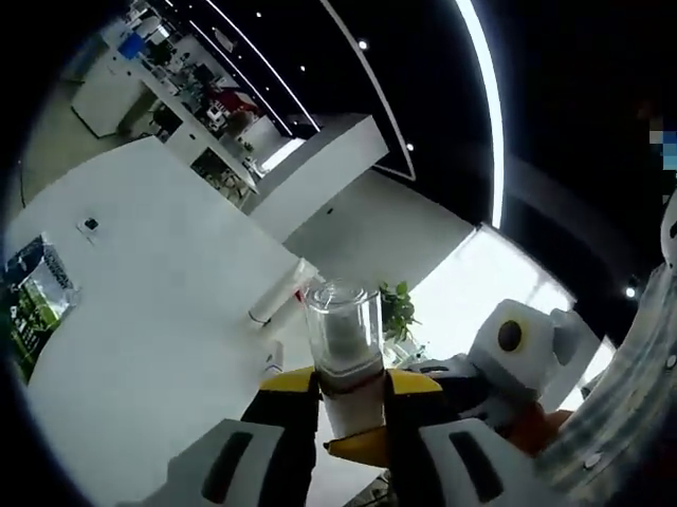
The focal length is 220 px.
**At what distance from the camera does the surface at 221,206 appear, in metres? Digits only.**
0.791

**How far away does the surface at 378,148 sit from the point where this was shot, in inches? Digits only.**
111.8

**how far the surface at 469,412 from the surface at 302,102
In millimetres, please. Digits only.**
5376

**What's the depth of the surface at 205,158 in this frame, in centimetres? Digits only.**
232.3

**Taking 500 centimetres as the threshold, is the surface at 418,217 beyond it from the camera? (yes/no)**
no

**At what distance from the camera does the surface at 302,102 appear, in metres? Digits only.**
3.845

